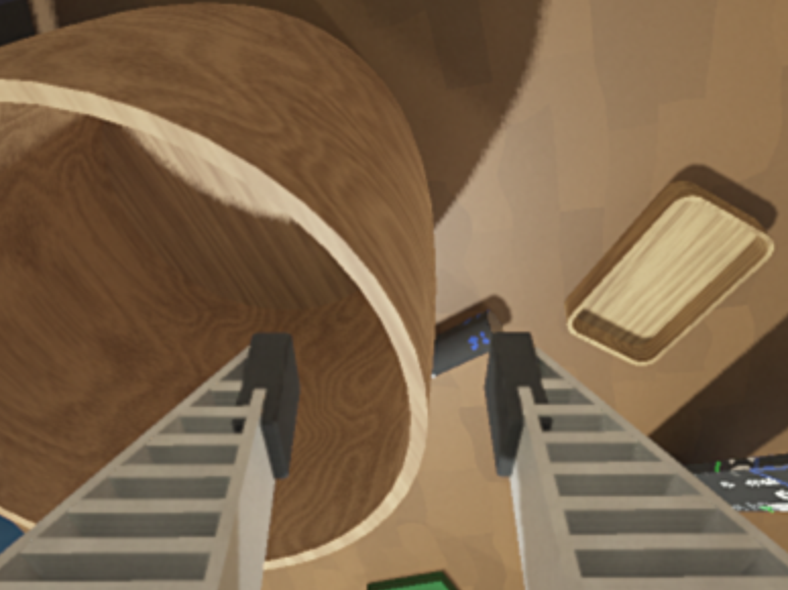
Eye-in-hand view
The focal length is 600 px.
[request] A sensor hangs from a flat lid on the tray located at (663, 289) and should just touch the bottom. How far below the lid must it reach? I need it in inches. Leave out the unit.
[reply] 0.5
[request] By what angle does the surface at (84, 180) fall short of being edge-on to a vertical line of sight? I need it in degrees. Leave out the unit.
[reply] 11
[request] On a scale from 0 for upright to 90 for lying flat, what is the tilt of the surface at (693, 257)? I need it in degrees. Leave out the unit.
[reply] 90
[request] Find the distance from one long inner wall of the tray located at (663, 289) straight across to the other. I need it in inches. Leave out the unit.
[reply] 1.8
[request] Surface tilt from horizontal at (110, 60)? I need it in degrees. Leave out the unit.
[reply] 89
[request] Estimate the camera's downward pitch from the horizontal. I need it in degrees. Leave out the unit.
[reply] 54
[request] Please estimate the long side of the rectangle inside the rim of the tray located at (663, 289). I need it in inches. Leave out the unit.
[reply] 3.0
